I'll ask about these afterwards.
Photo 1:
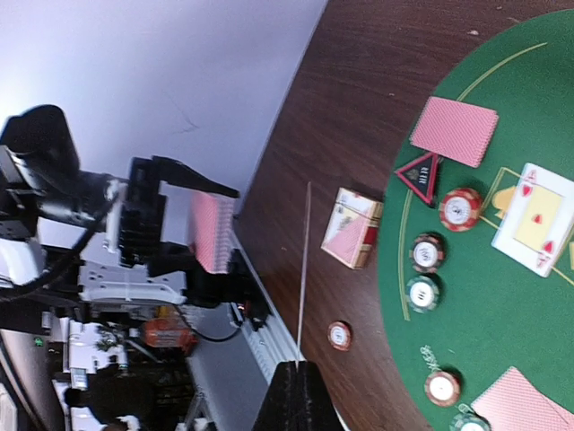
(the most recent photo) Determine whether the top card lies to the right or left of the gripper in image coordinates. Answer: right
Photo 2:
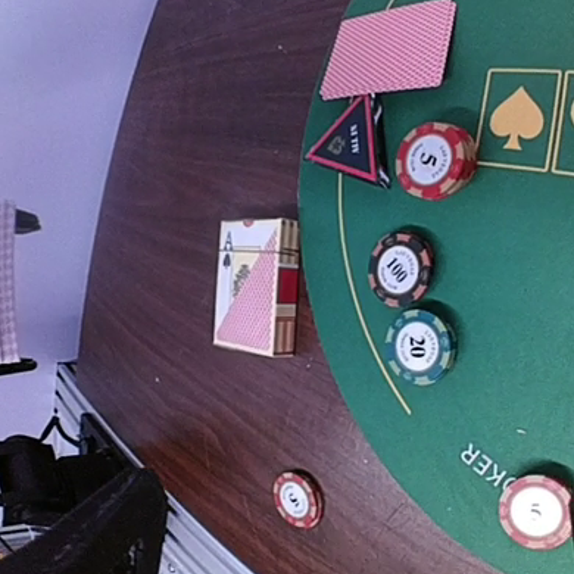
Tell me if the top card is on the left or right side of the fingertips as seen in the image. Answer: right
